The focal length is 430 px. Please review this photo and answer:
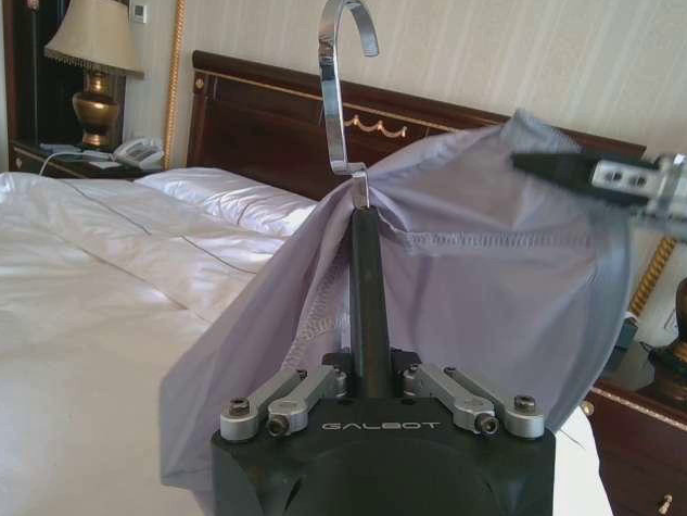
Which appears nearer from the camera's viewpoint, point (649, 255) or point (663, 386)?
point (663, 386)

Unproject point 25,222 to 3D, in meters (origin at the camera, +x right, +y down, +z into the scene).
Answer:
(-0.916, -0.103, 1.226)

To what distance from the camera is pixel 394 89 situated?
177.6 centimetres

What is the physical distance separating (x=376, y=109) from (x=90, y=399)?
1.49 m

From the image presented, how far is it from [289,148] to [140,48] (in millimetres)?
1131

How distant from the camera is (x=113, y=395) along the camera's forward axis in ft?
2.15

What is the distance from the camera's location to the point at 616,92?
4.708 ft

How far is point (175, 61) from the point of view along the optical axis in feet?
7.36

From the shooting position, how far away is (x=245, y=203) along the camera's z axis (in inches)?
67.68

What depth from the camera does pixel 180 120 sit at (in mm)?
2316

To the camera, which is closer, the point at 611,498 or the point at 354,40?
the point at 611,498

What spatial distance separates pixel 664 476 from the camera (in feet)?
3.55

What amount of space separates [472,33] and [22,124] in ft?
10.29

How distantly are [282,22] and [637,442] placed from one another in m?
2.04

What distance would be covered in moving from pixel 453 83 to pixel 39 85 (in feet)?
9.67

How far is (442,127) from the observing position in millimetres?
1668

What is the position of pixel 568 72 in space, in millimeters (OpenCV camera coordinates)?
(786, -649, 1490)

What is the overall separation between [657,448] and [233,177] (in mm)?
1832

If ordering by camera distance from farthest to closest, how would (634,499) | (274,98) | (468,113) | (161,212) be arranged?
(274,98) → (468,113) → (161,212) → (634,499)

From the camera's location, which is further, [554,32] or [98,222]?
[554,32]

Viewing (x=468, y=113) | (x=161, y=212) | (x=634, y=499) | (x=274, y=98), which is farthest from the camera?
(x=274, y=98)

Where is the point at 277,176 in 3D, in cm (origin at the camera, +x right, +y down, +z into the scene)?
(-31.7, -39.1, 206.2)

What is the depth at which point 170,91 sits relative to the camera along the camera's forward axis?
2.30 m
